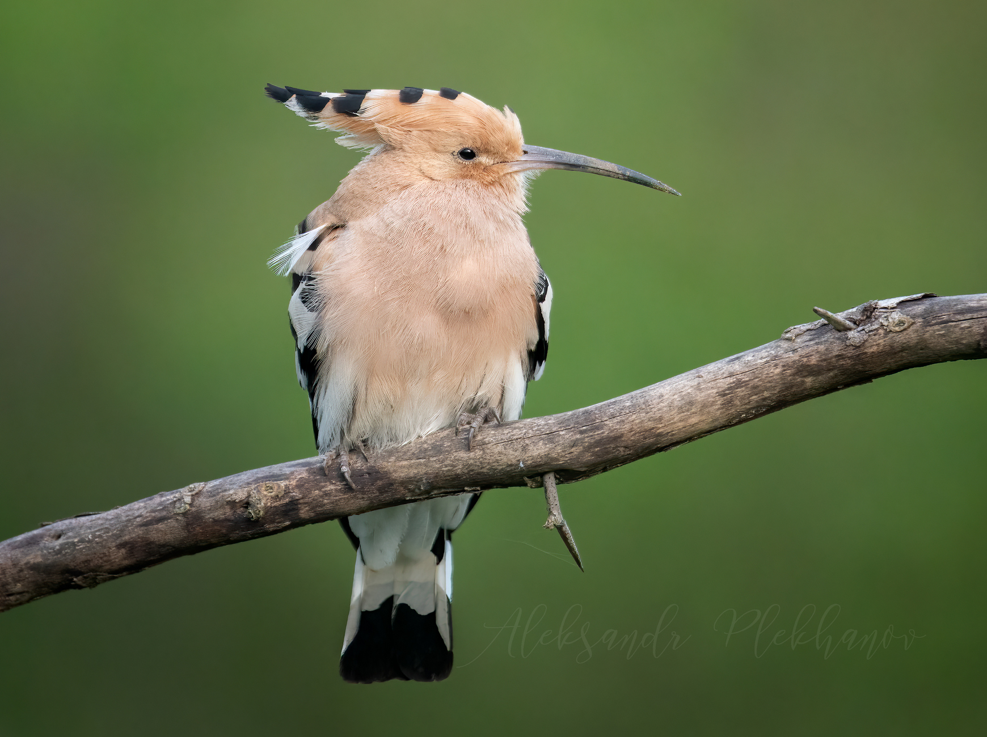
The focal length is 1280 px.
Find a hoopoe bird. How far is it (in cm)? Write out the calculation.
Location: (418, 326)
Edges: (389, 677), (433, 90)
Span in the image = sqrt((433 - 389)^2 + (677 - 90)^2) = 589 px
Real span: about 18.8 cm
Distance from the camera = focal length * real span / span in the image = 1280 * 18.8 / 589 = 40.9 cm
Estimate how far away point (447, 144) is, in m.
0.410
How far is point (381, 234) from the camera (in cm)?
39.8
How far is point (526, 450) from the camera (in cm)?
36.7
